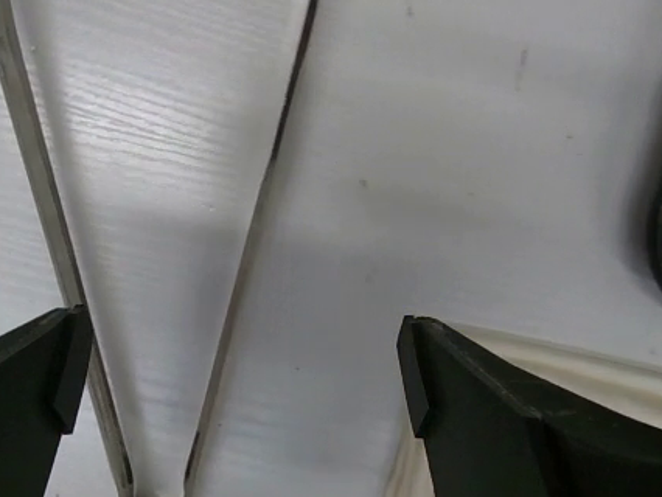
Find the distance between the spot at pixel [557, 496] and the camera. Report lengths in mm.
78

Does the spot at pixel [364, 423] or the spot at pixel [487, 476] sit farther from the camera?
spot at pixel [364, 423]

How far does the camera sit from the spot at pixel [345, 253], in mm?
231

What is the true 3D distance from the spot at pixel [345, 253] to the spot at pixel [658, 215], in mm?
108

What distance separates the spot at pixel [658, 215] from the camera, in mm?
222

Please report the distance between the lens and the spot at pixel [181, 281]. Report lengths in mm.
225

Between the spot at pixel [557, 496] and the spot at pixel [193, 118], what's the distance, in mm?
177

